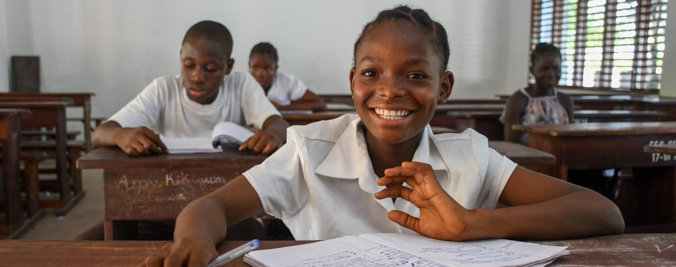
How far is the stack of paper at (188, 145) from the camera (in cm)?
179.0
